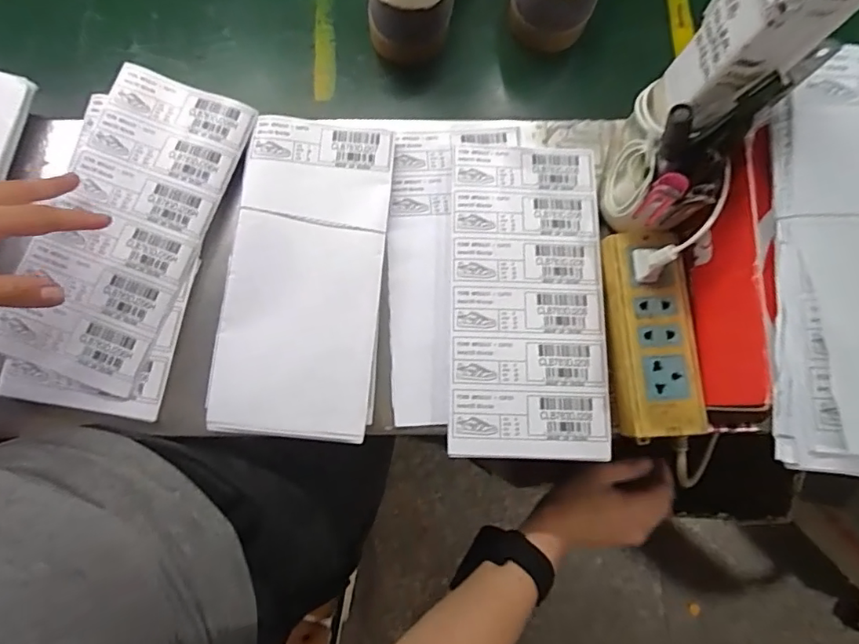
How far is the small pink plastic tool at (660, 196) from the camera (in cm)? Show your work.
Opposite edges: (682, 174), (636, 225)
Real size across the view: about 4.9 cm
Size in pixels = sqrt((682 - 636)^2 + (225 - 174)^2) = 69 px
Focal length: about 520 px
Depth = focal length * real size / size in pixels = 520 * 4.9 / 69 = 36.9 cm
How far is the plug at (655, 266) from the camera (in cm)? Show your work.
Opposite edges: (631, 256), (678, 256)
Real size across the view: about 3.4 cm
Size in pixels = 678 - 631 = 47 px
Depth = focal length * real size / size in pixels = 520 * 3.4 / 47 = 37.6 cm
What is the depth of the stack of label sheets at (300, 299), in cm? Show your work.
Opposite edges: (314, 120), (286, 436)
Real size across the view: about 25.0 cm
Size in pixels = sqrt((314 - 286)^2 + (436 - 120)^2) = 317 px
Depth = focal length * real size / size in pixels = 520 * 25.0 / 317 = 41.0 cm
